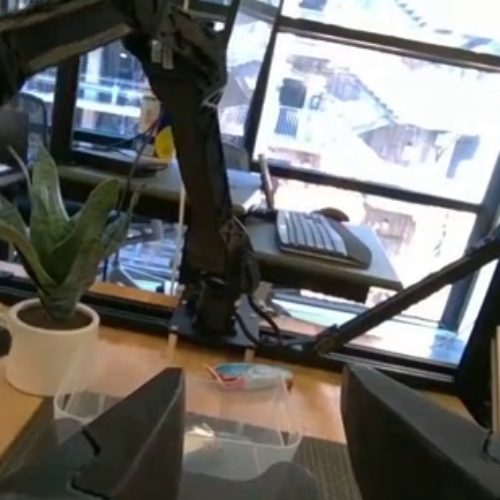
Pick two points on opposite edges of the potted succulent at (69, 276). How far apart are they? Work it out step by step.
Real size ≈ 25.9 cm
Endpoints: (41, 149), (92, 378)
Apparent size = √((92 - 41)² + (378 - 149)²) = 235 px
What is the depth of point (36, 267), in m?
0.519
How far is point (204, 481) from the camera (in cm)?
39.4
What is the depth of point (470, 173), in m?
3.344
